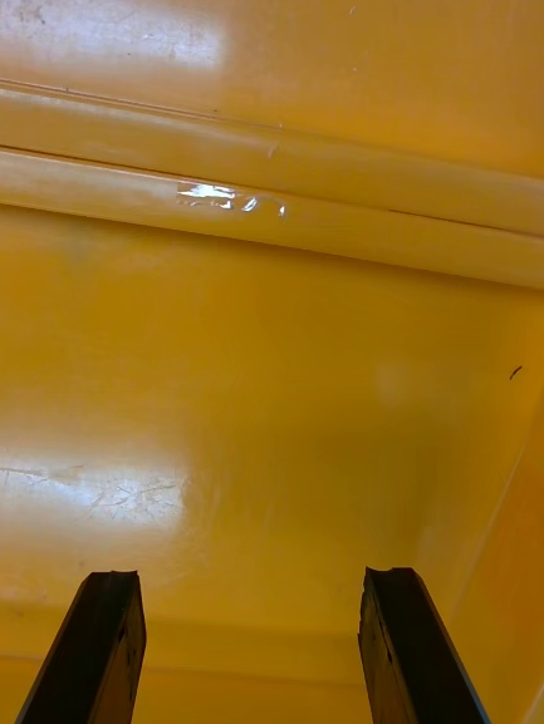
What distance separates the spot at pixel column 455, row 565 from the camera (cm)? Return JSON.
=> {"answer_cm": 27.9}
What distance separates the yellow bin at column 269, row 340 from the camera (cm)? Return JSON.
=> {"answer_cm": 22.3}
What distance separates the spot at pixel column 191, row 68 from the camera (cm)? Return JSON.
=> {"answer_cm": 18.2}
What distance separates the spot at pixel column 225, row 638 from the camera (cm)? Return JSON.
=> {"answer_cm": 29.0}
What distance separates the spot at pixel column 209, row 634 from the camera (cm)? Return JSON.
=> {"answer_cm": 28.8}
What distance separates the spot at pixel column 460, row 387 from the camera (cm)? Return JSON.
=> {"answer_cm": 23.7}
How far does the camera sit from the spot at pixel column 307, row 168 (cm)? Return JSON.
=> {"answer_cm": 13.8}
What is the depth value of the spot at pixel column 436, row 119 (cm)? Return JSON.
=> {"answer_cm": 19.4}
